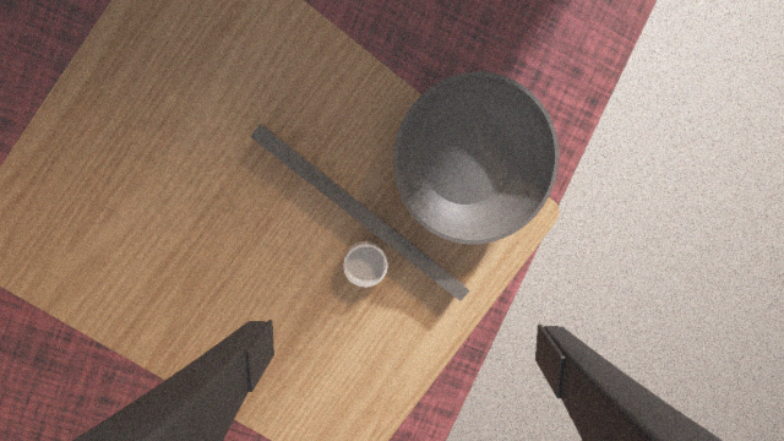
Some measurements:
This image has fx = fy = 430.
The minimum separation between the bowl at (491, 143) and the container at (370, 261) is 1.6 in.
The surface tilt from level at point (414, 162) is 39°.
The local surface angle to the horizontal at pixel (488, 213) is 41°.
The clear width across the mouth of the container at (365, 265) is 1.2 in.
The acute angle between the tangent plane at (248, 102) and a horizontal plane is 0°.
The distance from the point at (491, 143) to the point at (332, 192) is 5.2 in.
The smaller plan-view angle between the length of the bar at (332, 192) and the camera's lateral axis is 39°.
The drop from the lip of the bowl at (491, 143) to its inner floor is 1.1 in.
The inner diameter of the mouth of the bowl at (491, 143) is 4.7 in.
